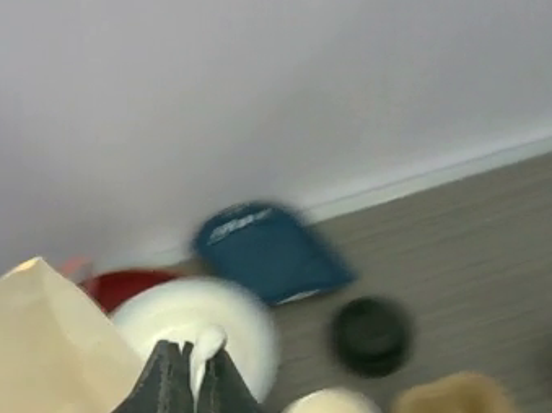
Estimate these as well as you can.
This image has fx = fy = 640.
<question>Depth to the spot at (399, 290), please.</question>
<answer>approximately 79.3 centimeters</answer>
<question>How far does the spot at (298, 20) lie from the point of view of this shot?</question>
<answer>approximately 69.8 centimeters</answer>
<question>I'd like the distance from the camera to the spot at (98, 226).</question>
<answer>approximately 80.8 centimeters</answer>
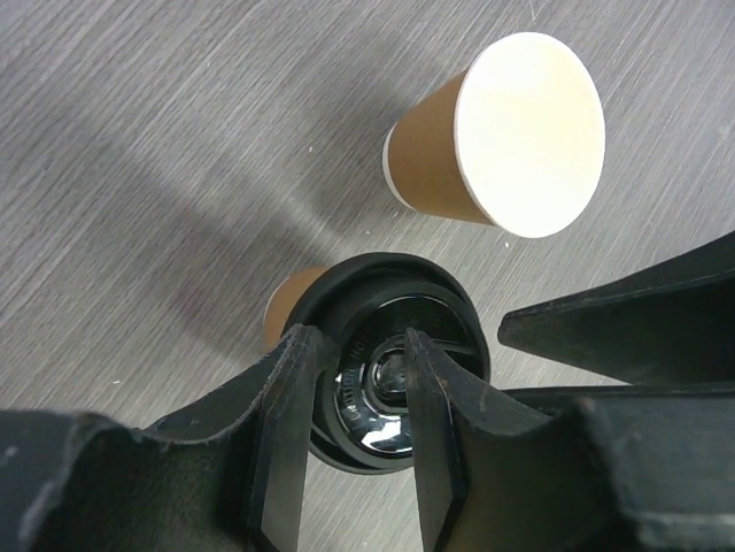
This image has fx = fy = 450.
<question>Depth to the spot at (55, 382), please.</question>
<answer>approximately 20.7 centimeters</answer>
<question>How far does the spot at (351, 459) lie from the point of view of this shot?</question>
<answer>approximately 16.7 centimeters</answer>
<question>I'd like the distance from the camera to the spot at (603, 17).</question>
<answer>approximately 33.5 centimeters</answer>
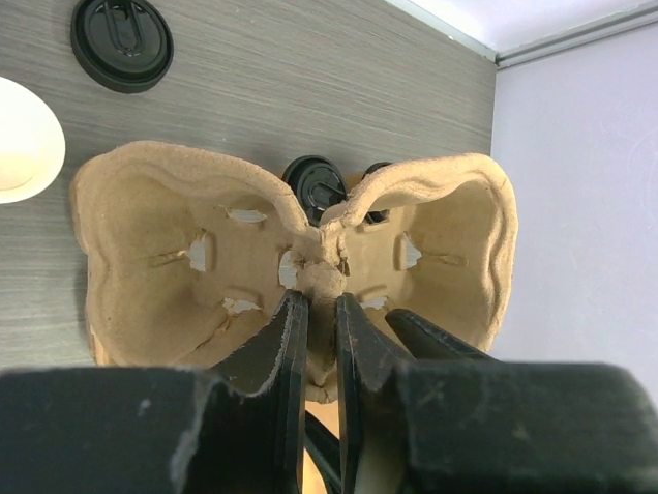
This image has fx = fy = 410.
<question>Depth to the spot at (29, 201), please.</question>
<answer>approximately 38.0 centimeters</answer>
<question>How far does the spot at (73, 87) lie from the point of view of this shot?</question>
<answer>approximately 39.6 centimeters</answer>
<question>I'd like the distance from the camera to the spot at (351, 282).</question>
<answer>approximately 18.7 centimeters</answer>
